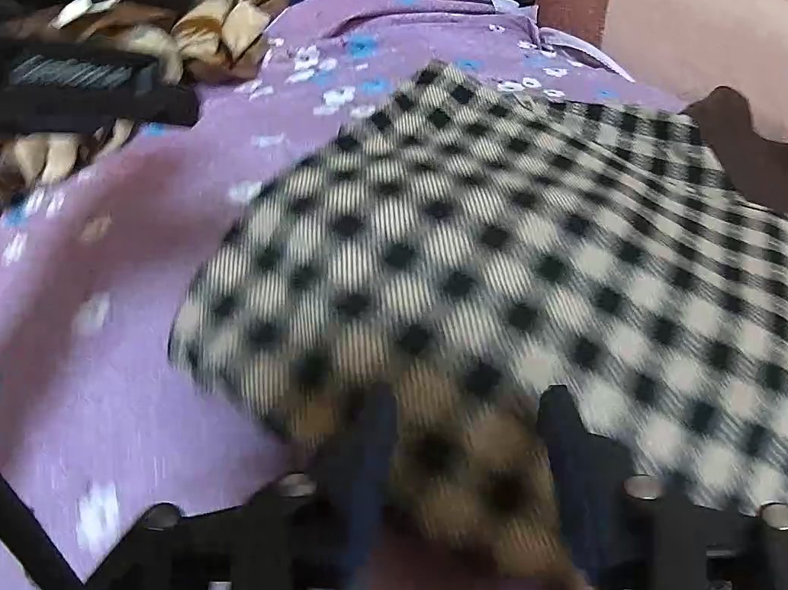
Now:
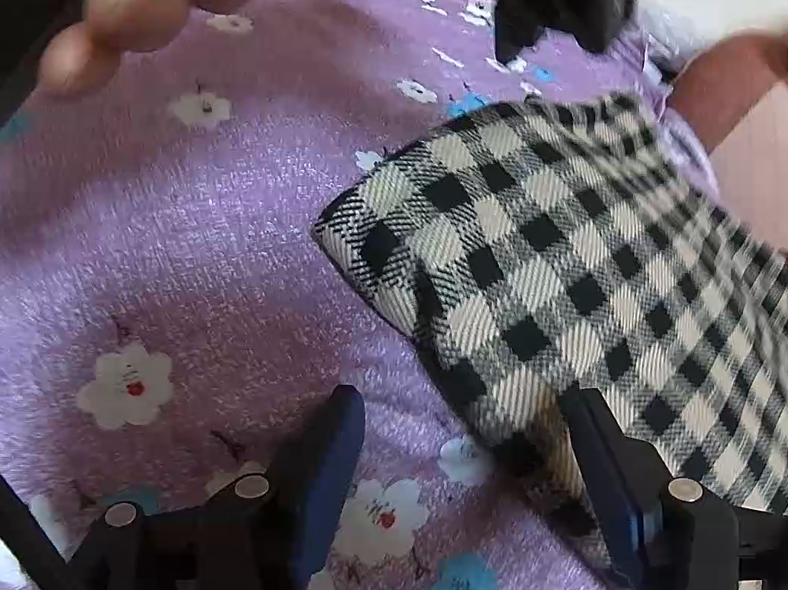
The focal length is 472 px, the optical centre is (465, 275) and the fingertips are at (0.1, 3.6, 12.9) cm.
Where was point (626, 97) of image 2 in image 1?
[428, 71]
